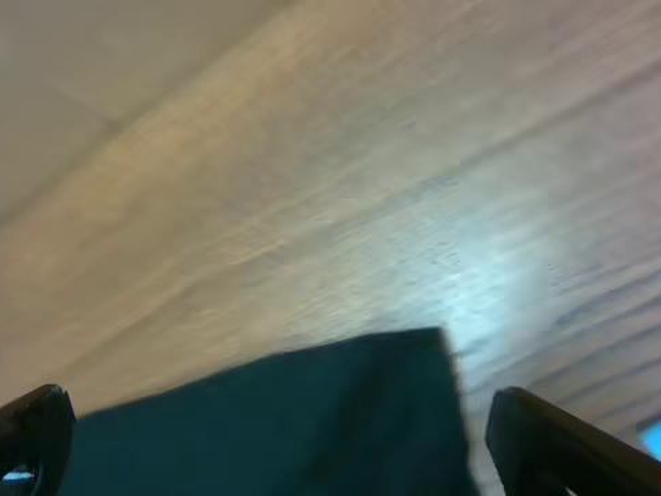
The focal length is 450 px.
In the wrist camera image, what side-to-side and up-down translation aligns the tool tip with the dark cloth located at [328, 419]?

Adjust 0.026 metres to the right and 0.116 metres down.

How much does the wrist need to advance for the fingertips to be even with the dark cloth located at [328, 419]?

0.111 metres.

